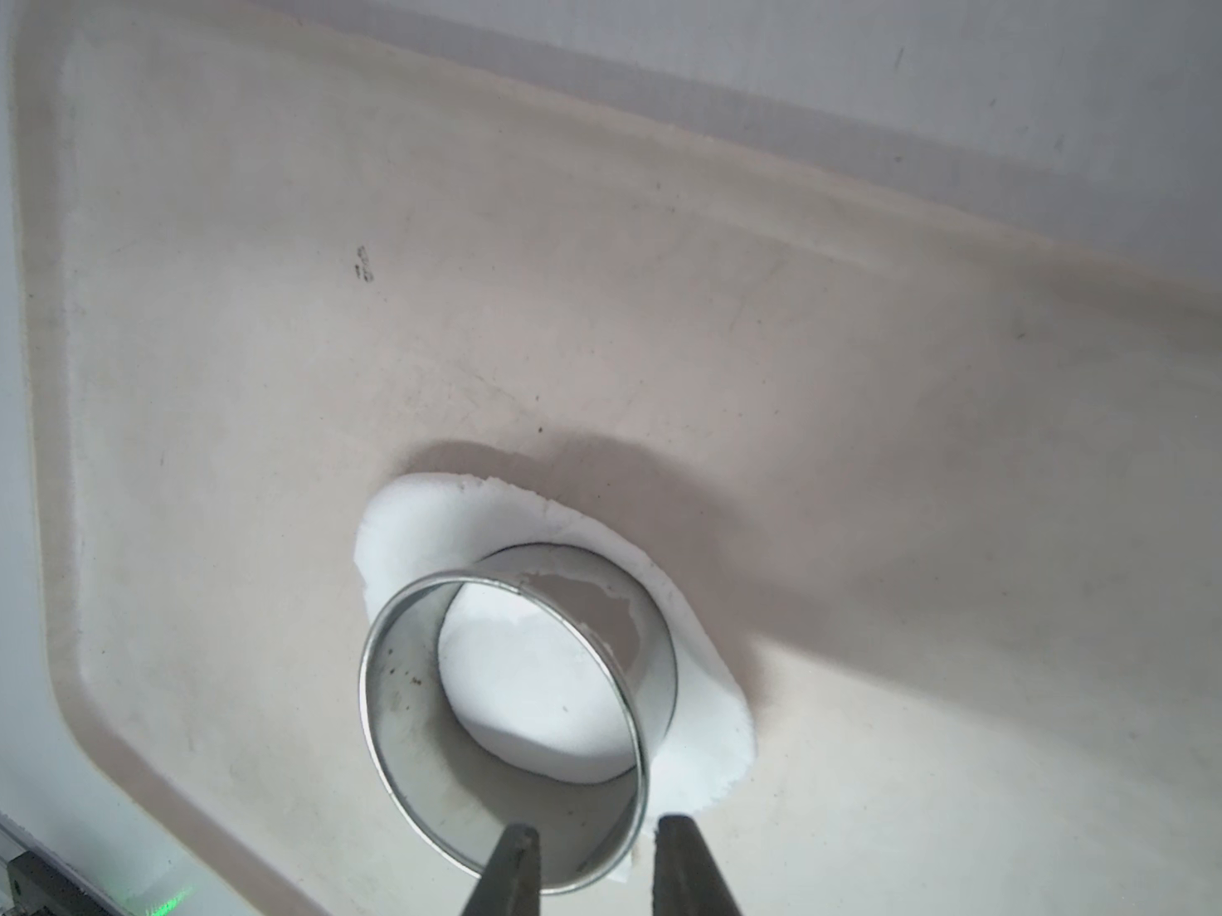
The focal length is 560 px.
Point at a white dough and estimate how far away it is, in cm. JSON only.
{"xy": [535, 703], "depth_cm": 14.4}
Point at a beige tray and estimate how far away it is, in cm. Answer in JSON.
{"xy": [956, 454], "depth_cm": 10.1}
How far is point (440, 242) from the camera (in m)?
0.128
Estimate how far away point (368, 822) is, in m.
0.190
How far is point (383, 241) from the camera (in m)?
0.134
